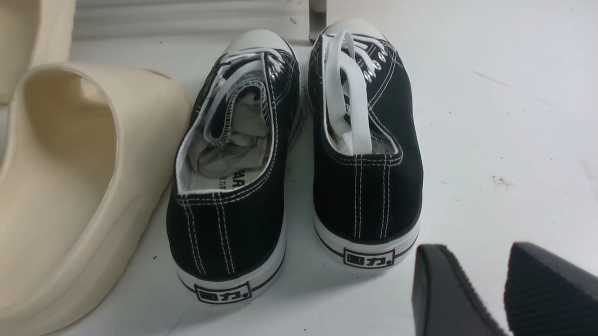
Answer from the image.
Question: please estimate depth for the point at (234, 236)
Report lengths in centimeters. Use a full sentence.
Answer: Seen from the camera, the point at (234, 236) lies at a depth of 21.8 cm.

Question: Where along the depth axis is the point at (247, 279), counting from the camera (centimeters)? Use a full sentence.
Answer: From the viewpoint of this photo, the point at (247, 279) is 23.8 cm away.

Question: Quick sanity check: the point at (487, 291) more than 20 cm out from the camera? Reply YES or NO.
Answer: YES.

